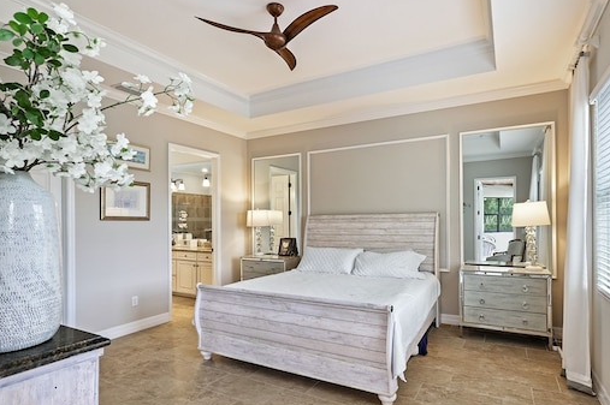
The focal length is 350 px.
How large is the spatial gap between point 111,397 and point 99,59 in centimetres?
275

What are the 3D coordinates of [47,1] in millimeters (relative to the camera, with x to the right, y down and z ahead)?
(-1928, -1505, 2892)

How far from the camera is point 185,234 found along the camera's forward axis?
22.3 feet

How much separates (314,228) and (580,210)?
10.1ft

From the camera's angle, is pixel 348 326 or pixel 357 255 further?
pixel 357 255

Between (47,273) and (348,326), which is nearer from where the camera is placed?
(47,273)

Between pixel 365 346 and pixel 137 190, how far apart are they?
3.21 metres

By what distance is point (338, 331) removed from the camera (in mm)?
2400

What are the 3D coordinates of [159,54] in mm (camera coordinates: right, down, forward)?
(-1424, -1453, 3671)

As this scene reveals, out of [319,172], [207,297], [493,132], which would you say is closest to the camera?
[207,297]

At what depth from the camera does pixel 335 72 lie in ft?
13.3

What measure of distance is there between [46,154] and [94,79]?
214 millimetres

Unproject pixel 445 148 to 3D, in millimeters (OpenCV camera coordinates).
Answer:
(1681, -636, 4050)

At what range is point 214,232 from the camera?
17.1 ft

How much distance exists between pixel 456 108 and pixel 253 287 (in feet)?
10.0

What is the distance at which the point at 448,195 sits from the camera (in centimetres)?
400

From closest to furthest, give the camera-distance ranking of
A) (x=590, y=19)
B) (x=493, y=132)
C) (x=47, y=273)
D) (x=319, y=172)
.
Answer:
(x=47, y=273), (x=590, y=19), (x=493, y=132), (x=319, y=172)

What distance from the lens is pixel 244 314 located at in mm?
2867

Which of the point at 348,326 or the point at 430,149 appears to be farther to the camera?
the point at 430,149

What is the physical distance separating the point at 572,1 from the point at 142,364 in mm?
4341

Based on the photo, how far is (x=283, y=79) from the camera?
14.0 ft

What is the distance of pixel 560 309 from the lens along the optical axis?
3.38m

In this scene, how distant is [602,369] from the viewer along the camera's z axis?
2.15 metres
